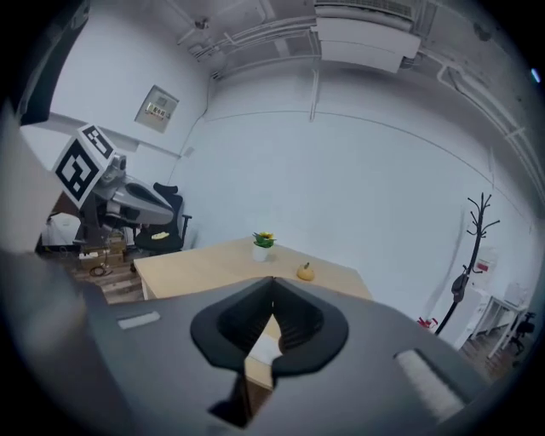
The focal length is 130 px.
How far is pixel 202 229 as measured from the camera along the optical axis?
4.975 feet

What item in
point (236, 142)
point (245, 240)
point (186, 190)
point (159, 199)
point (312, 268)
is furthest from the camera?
point (186, 190)

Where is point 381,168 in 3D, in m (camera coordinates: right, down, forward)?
(0.873, -0.389, 0.845)

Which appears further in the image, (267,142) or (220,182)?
(220,182)

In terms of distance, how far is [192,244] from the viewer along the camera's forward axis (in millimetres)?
1592

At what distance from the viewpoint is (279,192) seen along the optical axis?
3.800 ft

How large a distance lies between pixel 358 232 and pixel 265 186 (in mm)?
916

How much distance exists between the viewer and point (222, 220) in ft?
4.573

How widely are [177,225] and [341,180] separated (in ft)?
6.717

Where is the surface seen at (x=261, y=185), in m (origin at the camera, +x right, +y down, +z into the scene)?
(-0.136, -0.293, 1.225)

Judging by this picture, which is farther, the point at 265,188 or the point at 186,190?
the point at 186,190

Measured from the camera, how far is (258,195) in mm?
1236

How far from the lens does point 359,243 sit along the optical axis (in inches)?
35.75

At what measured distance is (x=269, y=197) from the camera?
1.193 meters

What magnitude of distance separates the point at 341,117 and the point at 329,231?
3.526 ft

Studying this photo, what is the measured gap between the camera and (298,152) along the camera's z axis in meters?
1.101

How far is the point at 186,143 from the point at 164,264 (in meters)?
2.044

